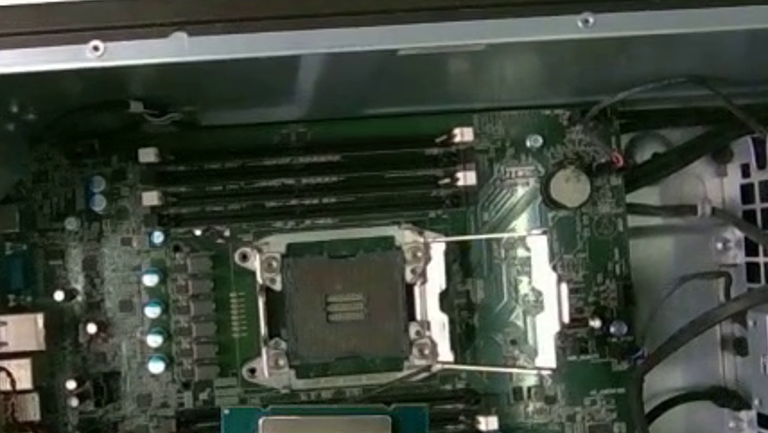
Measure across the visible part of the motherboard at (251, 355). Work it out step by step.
Actual size ≈ 29.4 cm
Edges: (11, 364), (634, 342)
Apparent size = √((634 - 11)² + (364 - 342)²) = 623 px
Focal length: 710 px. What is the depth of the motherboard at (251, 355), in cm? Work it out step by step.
Distance from the camera = focal length · actual size / apparent size = 710 · 29.4 / 623 = 33.5 cm
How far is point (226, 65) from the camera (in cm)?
24.6
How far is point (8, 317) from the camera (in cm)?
31.1
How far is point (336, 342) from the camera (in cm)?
34.2
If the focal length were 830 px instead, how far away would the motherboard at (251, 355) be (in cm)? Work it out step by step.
Distance from the camera = focal length · actual size / apparent size = 830 · 29.4 / 623 = 39.2 cm
